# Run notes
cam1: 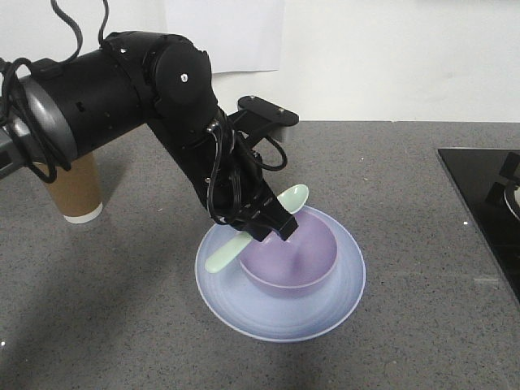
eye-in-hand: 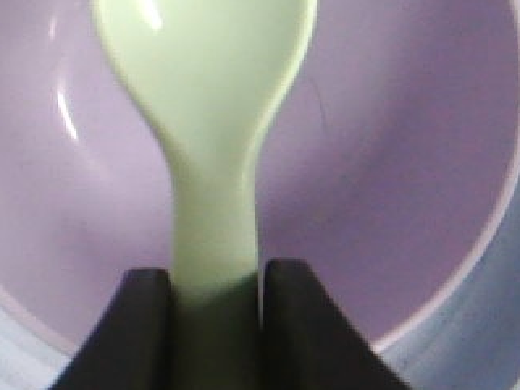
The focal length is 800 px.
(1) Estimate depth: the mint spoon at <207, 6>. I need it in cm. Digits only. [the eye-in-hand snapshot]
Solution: 12
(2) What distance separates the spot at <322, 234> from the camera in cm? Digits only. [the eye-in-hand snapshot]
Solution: 21
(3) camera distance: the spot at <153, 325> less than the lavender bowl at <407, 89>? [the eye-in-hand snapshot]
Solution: Yes.
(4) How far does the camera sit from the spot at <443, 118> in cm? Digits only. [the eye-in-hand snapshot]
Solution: 20
